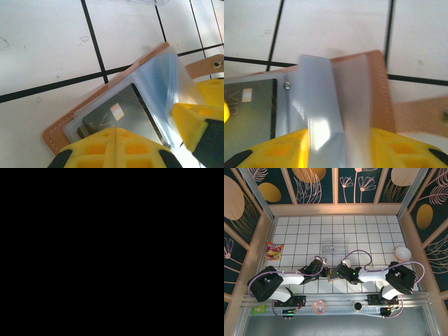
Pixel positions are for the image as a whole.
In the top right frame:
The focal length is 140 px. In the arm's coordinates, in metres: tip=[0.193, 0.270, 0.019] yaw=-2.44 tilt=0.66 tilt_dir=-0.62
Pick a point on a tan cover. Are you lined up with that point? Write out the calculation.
Tan cover: pixel (378, 91)
Where the gripper would land if lowered vertically: (340, 135)
Offset right in the picture ≈ 0.029 m
Offset up in the picture ≈ 0.031 m
Picture right, in the arm's axes = (cos(yaw), sin(yaw)) = (cos(-2.44), sin(-2.44)) = (-0.764, -0.645)
Picture up, in the arm's axes = (-sin(yaw), cos(yaw)) = (0.645, -0.764)
Move = offset right * picture right + offset up * picture up = 0.029 * (-0.764, -0.645) + 0.031 * (0.645, -0.764) = (-0.002, -0.042) m
New position = tip + move = (0.193, 0.270) + (-0.002, -0.042) = (0.191, 0.228) m
Length of the move = sqrt((-0.002)^2 + (-0.042)^2) = 0.042 m
Lined up (within 0.02 m)? 0.042 >= 0.02, so no
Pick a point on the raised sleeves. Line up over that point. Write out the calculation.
Raised sleeves: pixel (318, 98)
Where the gripper would land if lowered vertically: (340, 135)
Offset right in the picture ≈ -0.014 m
Offset up in the picture ≈ 0.026 m
Picture right, in the arm's axes = (cos(yaw), sin(yaw)) = (cos(-2.44), sin(-2.44)) = (-0.764, -0.645)
Picture up, in the arm's axes = (-sin(yaw), cos(yaw)) = (0.645, -0.764)
Move = offset right * picture right + offset up * picture up = -0.014 * (-0.764, -0.645) + 0.026 * (0.645, -0.764) = (0.027, -0.011) m
New position = tip + move = (0.193, 0.270) + (0.027, -0.011) = (0.220, 0.259) m
Length of the move = sqrt(0.027^2 + (-0.011)^2) = 0.029 m
Lined up before the move (within 0.02 m)? 0.029 >= 0.02, so no
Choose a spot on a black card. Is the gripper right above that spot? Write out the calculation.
Black card: pixel (248, 112)
Where the gripper would land if lowered vertically: (340, 135)
Offset right in the picture ≈ -0.072 m
Offset up in the picture ≈ 0.017 m
Picture right, in the arm's axes = (cos(yaw), sin(yaw)) = (cos(-2.44), sin(-2.44)) = (-0.764, -0.645)
Picture up, in the arm's axes = (-sin(yaw), cos(yaw)) = (0.645, -0.764)
Move = offset right * picture right + offset up * picture up = -0.072 * (-0.764, -0.645) + 0.017 * (0.645, -0.764) = (0.066, 0.033) m
New position = tip + move = (0.193, 0.270) + (0.066, 0.033) = (0.259, 0.303) m
Length of the move = sqrt(0.066^2 + 0.033^2) = 0.074 m
Lined up (within 0.02 m)? 0.074 >= 0.02, so no
